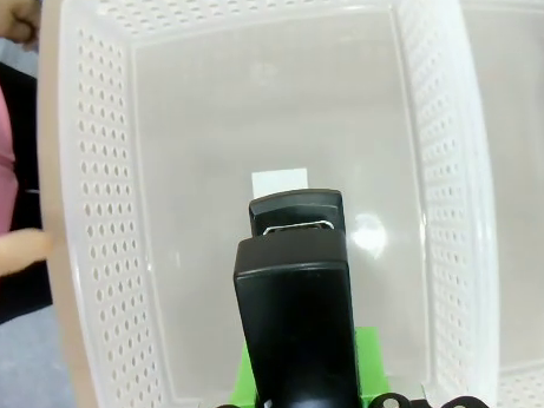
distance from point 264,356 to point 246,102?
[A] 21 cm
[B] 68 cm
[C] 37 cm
A

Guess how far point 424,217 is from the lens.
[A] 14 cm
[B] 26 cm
B

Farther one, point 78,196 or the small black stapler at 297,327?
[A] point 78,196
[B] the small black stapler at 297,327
A

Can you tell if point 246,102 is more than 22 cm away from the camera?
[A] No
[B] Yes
B

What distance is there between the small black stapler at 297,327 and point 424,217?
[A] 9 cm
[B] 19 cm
B

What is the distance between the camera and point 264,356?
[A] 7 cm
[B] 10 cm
B

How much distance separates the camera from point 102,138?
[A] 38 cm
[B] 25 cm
B

